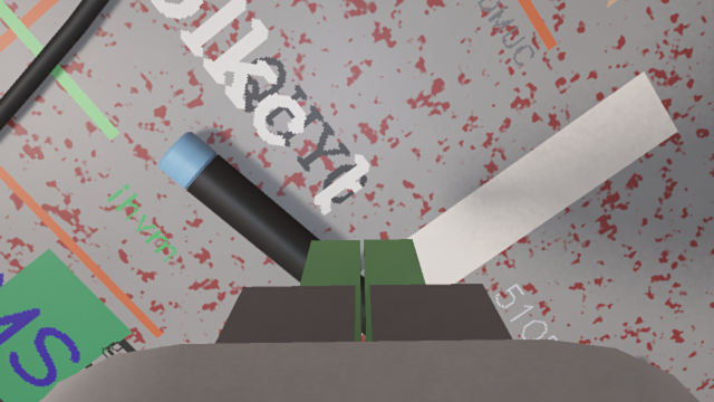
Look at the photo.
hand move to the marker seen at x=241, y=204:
Left 0.043 meters; up 0.002 meters; forward 0.053 meters
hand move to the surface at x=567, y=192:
Right 0.081 meters; up 0.001 meters; forward 0.075 meters
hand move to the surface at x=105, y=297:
Left 0.104 meters; down 0.041 meters; forward 0.068 meters
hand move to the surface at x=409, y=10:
Right 0.017 meters; up 0.069 meters; forward 0.072 meters
